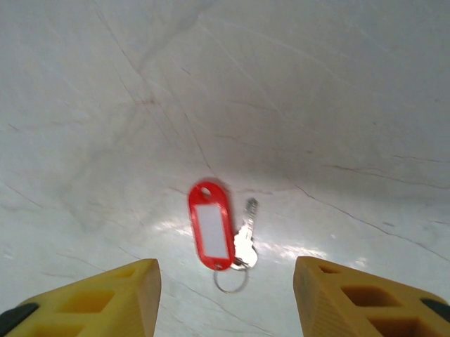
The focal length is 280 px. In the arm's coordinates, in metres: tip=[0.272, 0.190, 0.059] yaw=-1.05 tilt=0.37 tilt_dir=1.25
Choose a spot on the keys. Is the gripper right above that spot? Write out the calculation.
Keys: pixel (211, 225)
Where the gripper would land: (250, 221)
Gap right in the picture ≈ -0.020 m
Gap up in the picture ≈ -0.003 m
Picture right, in the arm's axes = (cos(yaw), sin(yaw)) = (cos(-1.05), sin(-1.05)) = (0.498, -0.867)
Picture up, in the arm's axes = (-sin(yaw), cos(yaw)) = (0.867, 0.498)
Move = gap right · picture right + gap up · picture up = -0.020 · (0.498, -0.867) + (-0.003) · (0.867, 0.498) = (-0.013, 0.016) m
New position = tip + move = (0.272, 0.190) + (-0.013, 0.016) = (0.259, 0.206) m
Distance to move = √((-0.013)² + 0.016²) = 0.021 m
Lined up (within 0.02 m)? 0.021 ≥ 0.02, so no
